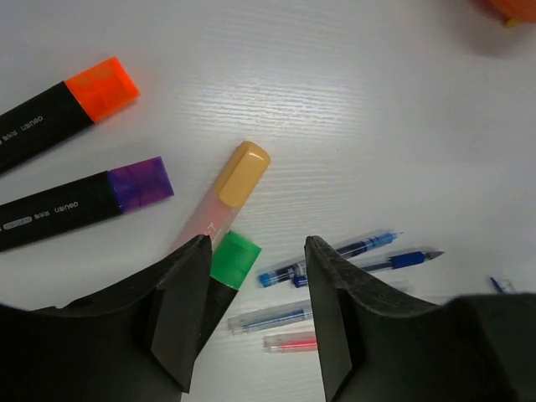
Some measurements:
Along the direction of approach, how far does the purple highlighter at (73, 205) lie ahead of the tips? A rough figure will do. Don't use digits. three centimetres
How far does the camera sit from the green cap? A rough figure will do. Don't use digits. twenty-one centimetres
Tell me the sideways distance I'd have to cover to line up with the purple highlighter at (73, 205). A rough figure will do. Don't use digits. left ten centimetres
Does the green cap lie left or right of the jaws? left
